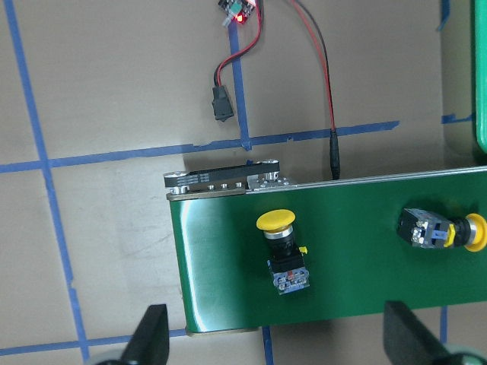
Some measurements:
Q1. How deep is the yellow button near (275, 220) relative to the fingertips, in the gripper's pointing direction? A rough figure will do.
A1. 8 in

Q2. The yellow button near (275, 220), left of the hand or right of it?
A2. Right

